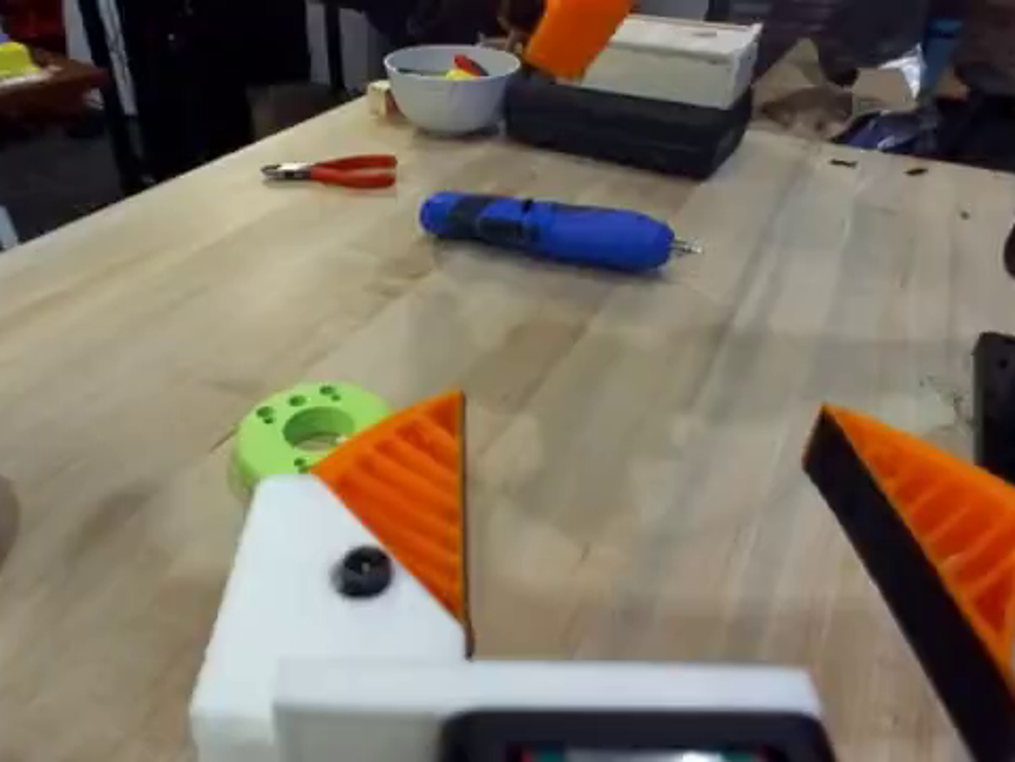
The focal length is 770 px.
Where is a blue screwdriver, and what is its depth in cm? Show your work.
Location: (550, 229)
Opposite edges: (419, 208), (686, 251)
Apparent span = sqrt((686 - 419)^2 + (251 - 208)^2) = 270 px
True span: about 22.7 cm
Distance from the camera = focal length * true span / apparent span = 770 * 22.7 / 270 = 64.7 cm
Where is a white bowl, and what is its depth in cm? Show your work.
Location: (453, 85)
Opposite edges: (390, 91), (504, 91)
Apparent span = 504 - 390 = 114 px
True span: about 12.5 cm
Distance from the camera = focal length * true span / apparent span = 770 * 12.5 / 114 = 84.4 cm
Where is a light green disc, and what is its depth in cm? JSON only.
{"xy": [307, 430], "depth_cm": 43.6}
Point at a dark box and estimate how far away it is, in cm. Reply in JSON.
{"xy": [635, 117], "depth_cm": 77.6}
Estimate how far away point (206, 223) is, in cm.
67.9
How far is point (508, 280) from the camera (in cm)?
60.2
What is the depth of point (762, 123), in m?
1.536
